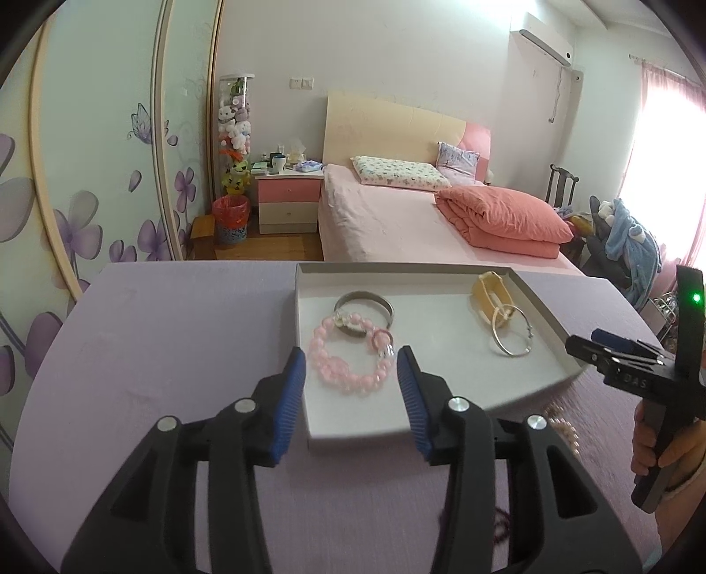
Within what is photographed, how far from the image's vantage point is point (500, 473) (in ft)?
0.54

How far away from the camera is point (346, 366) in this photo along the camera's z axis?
0.772 feet

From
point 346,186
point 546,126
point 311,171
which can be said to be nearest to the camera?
point 346,186

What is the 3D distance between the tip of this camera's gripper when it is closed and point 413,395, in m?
0.05

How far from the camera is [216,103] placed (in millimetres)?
1427

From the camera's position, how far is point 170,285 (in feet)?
0.99

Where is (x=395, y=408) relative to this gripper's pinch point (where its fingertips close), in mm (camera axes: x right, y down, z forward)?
(37, 69, 85)

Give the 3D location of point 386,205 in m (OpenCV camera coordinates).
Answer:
(0.185, -0.445, 1.413)

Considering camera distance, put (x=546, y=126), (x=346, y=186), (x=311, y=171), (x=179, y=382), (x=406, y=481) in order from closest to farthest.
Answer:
1. (x=406, y=481)
2. (x=179, y=382)
3. (x=346, y=186)
4. (x=311, y=171)
5. (x=546, y=126)

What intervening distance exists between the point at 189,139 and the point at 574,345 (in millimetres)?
1899

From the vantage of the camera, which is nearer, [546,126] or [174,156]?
[174,156]

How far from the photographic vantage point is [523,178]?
91.95 inches

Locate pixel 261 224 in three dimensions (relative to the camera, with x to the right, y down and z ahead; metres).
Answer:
(-0.652, -0.465, 1.851)

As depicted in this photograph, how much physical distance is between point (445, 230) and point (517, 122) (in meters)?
1.91

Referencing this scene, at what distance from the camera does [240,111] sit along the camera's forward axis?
1.44 metres

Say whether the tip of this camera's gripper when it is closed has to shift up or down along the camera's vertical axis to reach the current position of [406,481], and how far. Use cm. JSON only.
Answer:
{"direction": "down", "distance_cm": 11.2}

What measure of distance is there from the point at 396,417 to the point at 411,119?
7.219ft

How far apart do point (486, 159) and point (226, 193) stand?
7.385 feet

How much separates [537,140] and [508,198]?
6.104ft

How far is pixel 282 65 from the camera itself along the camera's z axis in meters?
1.43

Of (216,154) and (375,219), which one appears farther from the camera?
(216,154)

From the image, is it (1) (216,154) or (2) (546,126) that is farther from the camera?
(2) (546,126)

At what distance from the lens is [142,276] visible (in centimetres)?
30.6

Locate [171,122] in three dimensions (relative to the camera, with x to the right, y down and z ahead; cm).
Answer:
(-94.7, -87.1, 98.8)

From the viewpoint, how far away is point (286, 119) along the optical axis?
1708mm

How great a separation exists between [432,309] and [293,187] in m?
1.65

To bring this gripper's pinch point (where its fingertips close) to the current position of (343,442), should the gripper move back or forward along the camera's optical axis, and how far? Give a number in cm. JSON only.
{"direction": "forward", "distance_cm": 3.4}
